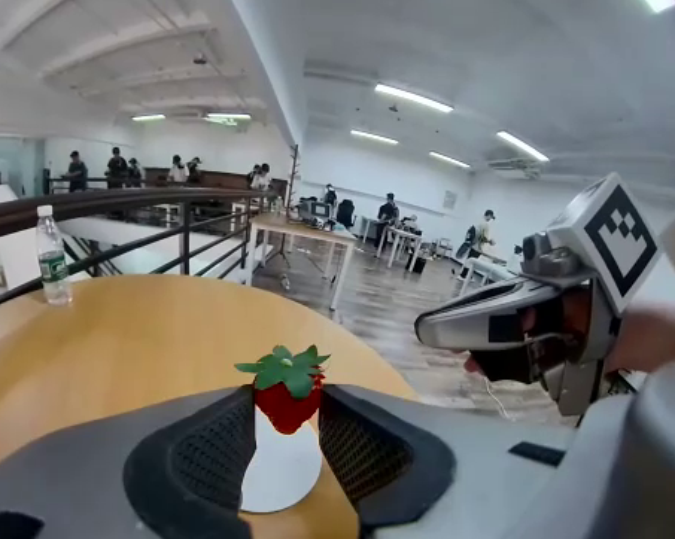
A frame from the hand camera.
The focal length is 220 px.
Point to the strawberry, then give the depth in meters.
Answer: (289,396), 0.10 m
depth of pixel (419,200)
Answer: Looks like 6.04 m.
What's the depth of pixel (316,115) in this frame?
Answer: Its depth is about 5.12 m.
